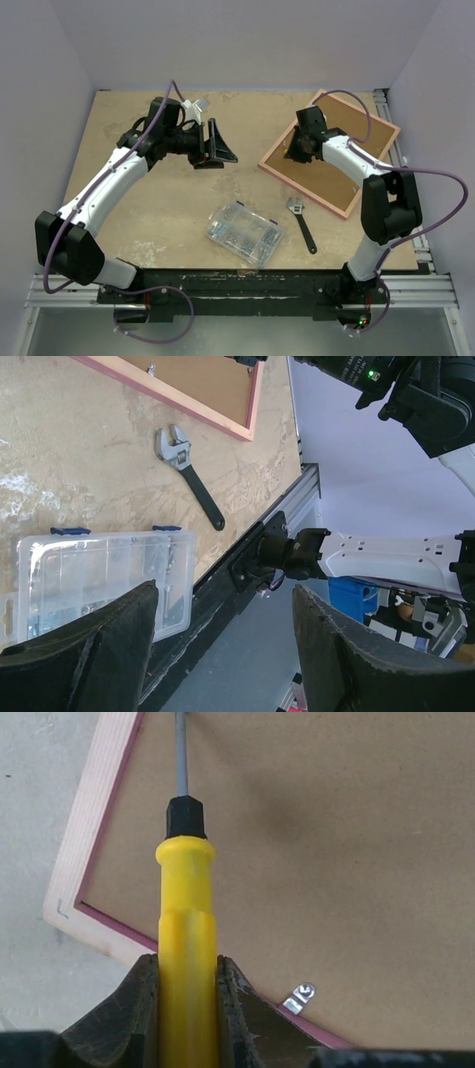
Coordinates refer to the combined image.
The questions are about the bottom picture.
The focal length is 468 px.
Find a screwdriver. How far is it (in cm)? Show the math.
Pixel: (184, 893)
Edges: (162, 913), (212, 912)
Span in the image = sqrt((212 - 162)**2 + (913 - 912)**2) = 50 px
True span ~ 1.4 cm
Distance from the camera = focal length * true span / span in the image = 468 * 1.4 / 50 = 13.1 cm
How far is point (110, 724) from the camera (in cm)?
20.7
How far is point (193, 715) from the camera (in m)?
0.191
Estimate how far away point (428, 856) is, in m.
0.177
